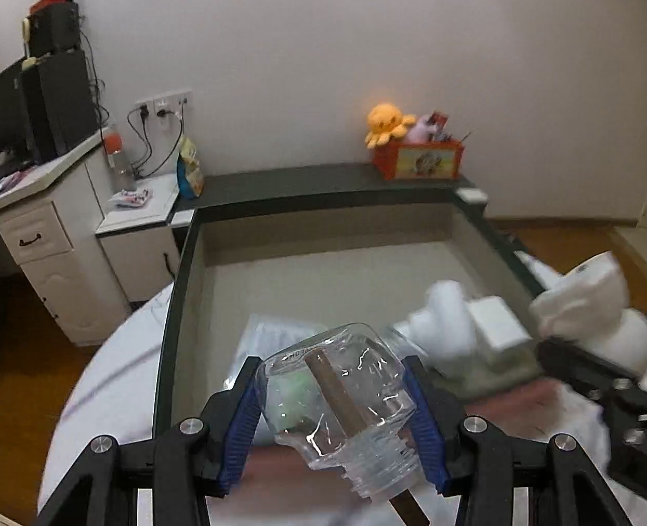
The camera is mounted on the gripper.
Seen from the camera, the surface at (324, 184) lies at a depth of 1161 mm.
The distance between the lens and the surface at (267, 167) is 1287 mm.
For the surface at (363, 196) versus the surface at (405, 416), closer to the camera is the surface at (405, 416).
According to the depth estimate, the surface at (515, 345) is 203 mm from the camera.
